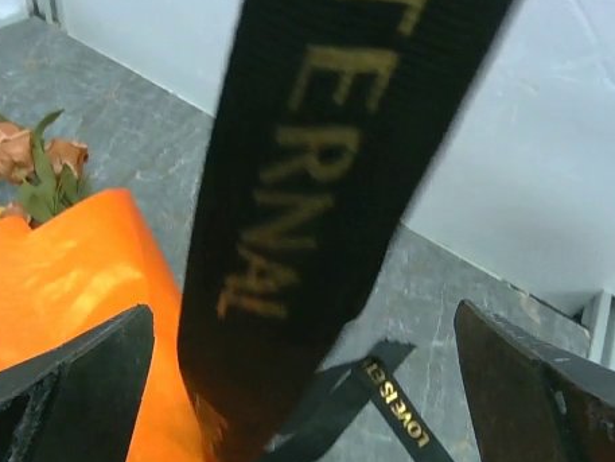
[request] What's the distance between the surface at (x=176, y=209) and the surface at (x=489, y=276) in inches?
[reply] 11.7 in.
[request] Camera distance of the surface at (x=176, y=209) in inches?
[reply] 18.6 in.
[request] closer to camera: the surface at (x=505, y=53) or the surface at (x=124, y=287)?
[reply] The surface at (x=124, y=287).
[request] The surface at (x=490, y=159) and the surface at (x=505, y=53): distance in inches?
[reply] 3.9 in.
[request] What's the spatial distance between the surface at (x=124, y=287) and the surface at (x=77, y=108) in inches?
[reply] 12.3 in.
